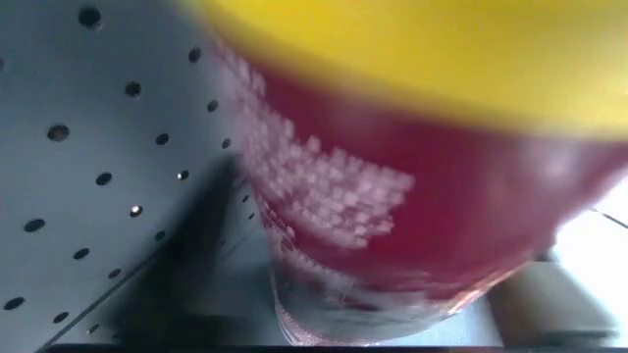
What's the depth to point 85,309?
148 millimetres
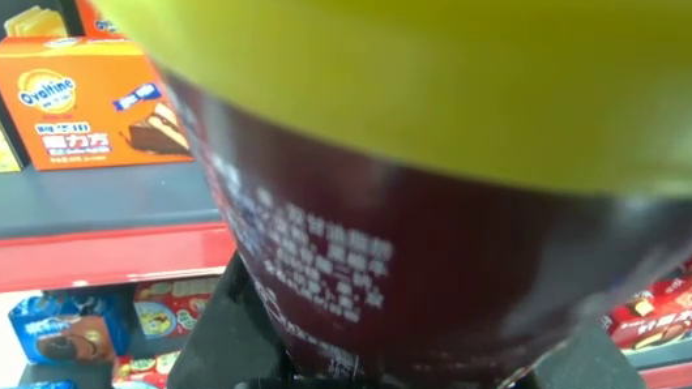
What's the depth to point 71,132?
333 millimetres
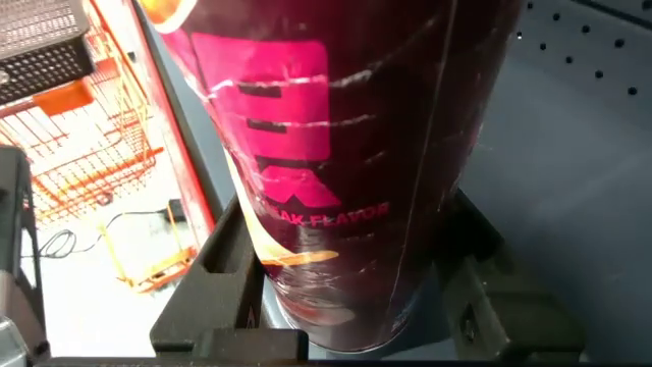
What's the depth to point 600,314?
176 millimetres
